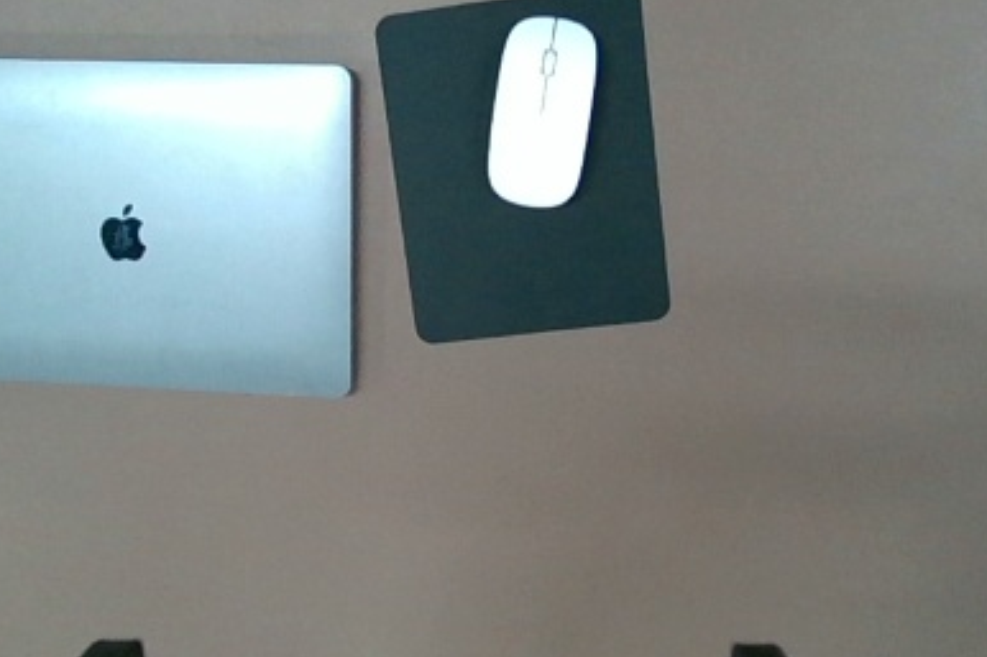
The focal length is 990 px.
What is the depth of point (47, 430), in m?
0.677
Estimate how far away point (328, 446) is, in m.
0.663
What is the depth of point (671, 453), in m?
0.646
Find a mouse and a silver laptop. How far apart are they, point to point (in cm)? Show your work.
Mouse: pixel (551, 54), depth ≈ 58.9 cm
Silver laptop: pixel (118, 221), depth ≈ 64.2 cm
Offset in the image plane ≈ 29.3 cm
Depth offset = 64.2 − 58.9 = 5.3 cm
Distance = √(offset in the image plane² + depth offset²) = √(29.3² + 5.3²) = 29.8 cm
